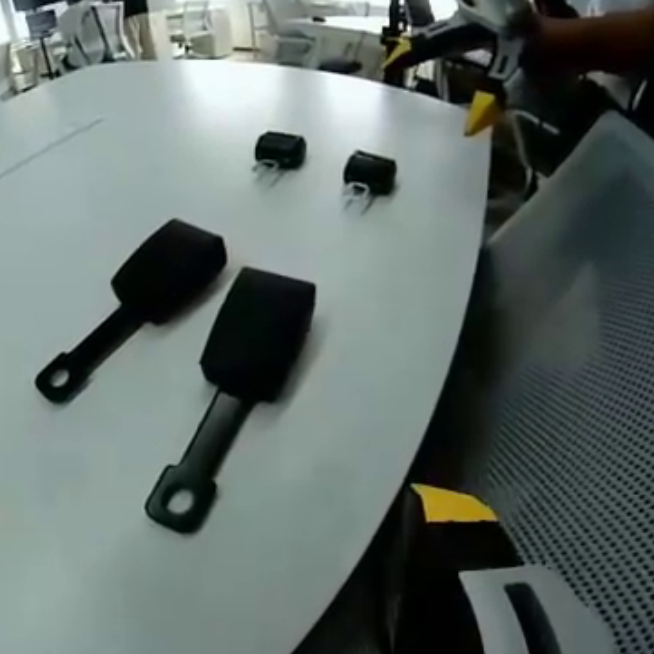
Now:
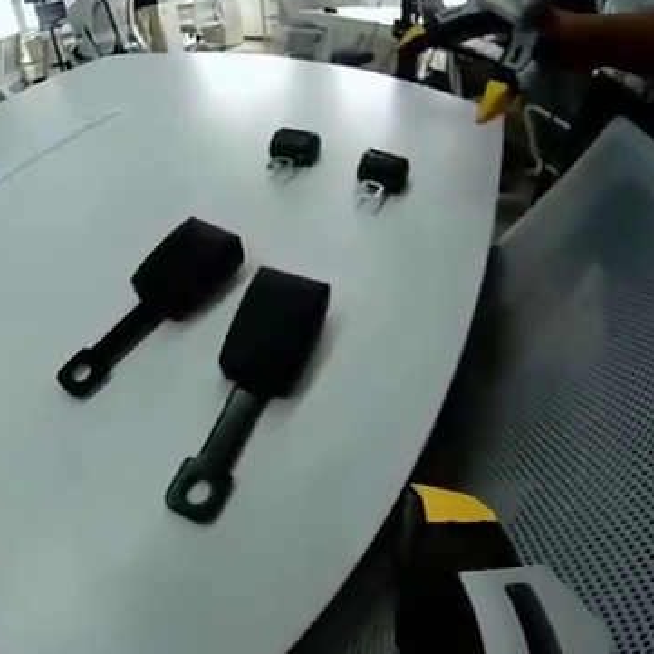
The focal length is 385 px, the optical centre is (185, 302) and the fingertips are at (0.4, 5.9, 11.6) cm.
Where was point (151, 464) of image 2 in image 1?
[130, 472]
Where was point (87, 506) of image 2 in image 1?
[66, 515]
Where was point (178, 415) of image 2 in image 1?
[158, 421]
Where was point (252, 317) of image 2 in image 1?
[235, 320]
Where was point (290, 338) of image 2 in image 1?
[275, 341]
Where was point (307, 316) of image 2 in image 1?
[292, 318]
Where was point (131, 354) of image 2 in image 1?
[110, 358]
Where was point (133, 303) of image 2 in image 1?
[113, 306]
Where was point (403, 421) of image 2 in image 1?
[395, 424]
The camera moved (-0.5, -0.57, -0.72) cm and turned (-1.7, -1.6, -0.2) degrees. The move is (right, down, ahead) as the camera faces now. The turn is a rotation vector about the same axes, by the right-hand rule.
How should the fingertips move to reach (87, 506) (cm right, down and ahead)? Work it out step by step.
In image 1: (66, 515)
Lens distortion: too large to triangulate
Estimated depth ≈ 19.3 cm
Right of the camera ≈ -5.6 cm
Down from the camera ≈ 11.7 cm
From the fingertips = (right, down, depth) − fingertips = (-5.6, 11.7, 19.3) − (0.4, 5.9, 11.6) = (-6.0, 5.8, 7.7) cm
Between the fingers? no
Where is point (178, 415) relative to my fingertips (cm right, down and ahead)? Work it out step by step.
In image 1: (158, 421)
Lens distortion: small
Without the rotation = (158, 421) rotated by (1.7, 1.6, 0.2) degrees = (169, 408)
Disparity in x = 169 − 178 = -9 px, too small to triangulate
Estimated depth ≈ 22.4 cm
Right of the camera ≈ -0.4 cm
Down from the camera ≈ 6.8 cm
From the fingertips = (right, down, depth) − fingertips = (-0.4, 6.8, 22.4) − (0.4, 5.9, 11.6) = (-0.8, 0.9, 10.8) cm
Between the fingers? no
